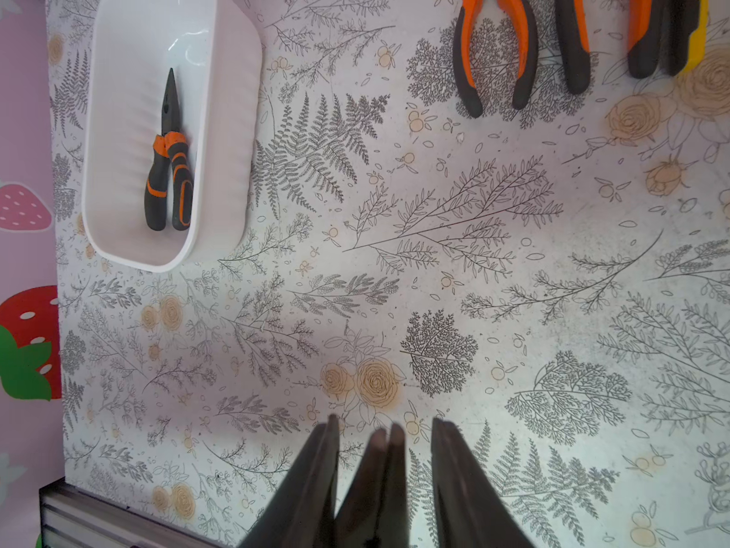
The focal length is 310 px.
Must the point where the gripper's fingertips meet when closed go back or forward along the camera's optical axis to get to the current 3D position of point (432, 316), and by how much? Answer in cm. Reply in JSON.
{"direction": "forward", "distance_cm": 14.7}

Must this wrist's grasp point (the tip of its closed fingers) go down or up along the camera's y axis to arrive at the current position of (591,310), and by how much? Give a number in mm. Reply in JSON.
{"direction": "up", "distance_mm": 27}

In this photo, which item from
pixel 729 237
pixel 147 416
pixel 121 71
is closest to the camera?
pixel 729 237

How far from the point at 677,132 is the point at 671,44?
47 millimetres

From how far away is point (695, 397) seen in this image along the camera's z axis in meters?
0.176

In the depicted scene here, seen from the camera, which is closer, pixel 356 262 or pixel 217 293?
pixel 356 262

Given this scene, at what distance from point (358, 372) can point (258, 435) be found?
0.135m

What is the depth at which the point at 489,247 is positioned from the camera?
223 millimetres

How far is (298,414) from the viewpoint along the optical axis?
301 millimetres

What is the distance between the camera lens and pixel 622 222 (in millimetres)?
188

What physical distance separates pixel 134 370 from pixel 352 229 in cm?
34.6

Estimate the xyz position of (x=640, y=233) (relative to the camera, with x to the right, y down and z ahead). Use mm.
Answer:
(174, -24, 184)

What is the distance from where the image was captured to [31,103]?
506 mm

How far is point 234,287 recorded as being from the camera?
331 millimetres

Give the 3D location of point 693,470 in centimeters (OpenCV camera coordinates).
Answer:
(19.9, 11.1, 17.8)

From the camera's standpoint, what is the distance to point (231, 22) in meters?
0.256

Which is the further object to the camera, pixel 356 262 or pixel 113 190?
pixel 113 190

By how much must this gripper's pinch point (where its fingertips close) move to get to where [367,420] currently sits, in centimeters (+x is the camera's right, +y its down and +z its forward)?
(-0.4, 6.9, 17.4)

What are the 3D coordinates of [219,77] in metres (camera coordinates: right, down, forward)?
(-0.117, -0.148, 0.253)

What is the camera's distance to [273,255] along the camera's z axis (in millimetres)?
308

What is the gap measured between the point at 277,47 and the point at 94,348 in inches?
17.30

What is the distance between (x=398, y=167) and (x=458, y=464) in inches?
8.46

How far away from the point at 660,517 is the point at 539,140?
0.781ft

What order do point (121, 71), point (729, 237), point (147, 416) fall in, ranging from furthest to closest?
point (147, 416) → point (121, 71) → point (729, 237)

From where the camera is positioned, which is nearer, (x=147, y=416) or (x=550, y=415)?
(x=550, y=415)

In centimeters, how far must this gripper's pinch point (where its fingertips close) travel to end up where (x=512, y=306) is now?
16.0

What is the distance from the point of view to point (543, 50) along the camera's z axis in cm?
20.4
